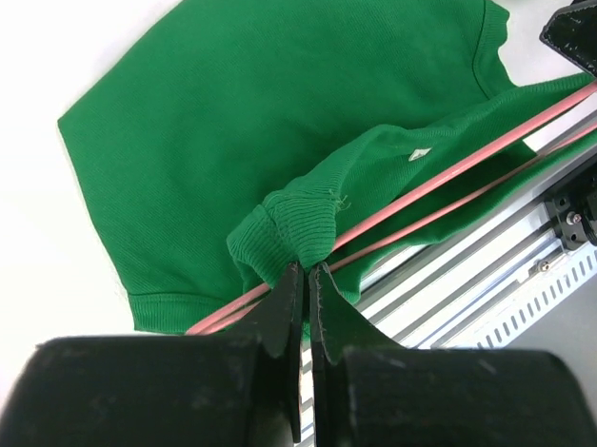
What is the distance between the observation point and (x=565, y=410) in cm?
2.9

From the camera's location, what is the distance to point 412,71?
256mm

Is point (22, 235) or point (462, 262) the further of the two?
point (462, 262)

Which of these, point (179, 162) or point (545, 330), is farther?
point (545, 330)

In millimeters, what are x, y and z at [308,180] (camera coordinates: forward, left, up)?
(161, -4, 19)

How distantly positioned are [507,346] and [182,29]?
237 mm

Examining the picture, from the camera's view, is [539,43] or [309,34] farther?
[539,43]

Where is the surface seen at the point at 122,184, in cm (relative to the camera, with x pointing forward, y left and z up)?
(22.3, 10.5, 2.4)

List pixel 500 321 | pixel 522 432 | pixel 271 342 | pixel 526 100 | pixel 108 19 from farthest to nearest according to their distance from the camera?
pixel 500 321 → pixel 108 19 → pixel 526 100 → pixel 271 342 → pixel 522 432

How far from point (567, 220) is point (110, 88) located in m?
0.396

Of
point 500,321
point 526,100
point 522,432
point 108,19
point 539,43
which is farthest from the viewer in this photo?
point 500,321

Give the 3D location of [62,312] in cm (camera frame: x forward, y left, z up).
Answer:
(24.4, 15.5, -5.8)

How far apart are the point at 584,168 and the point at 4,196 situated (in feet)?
1.530

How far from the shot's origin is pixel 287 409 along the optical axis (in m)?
0.057

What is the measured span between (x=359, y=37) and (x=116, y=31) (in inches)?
5.92

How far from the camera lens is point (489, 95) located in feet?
0.941

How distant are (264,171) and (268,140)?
2.0 centimetres

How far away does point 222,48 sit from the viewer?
22.0 centimetres

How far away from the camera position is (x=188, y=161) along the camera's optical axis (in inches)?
8.96

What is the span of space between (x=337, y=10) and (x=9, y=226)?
24.3cm

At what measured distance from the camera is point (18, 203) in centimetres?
22.6

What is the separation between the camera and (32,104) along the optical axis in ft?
0.719

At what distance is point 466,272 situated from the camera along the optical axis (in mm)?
336
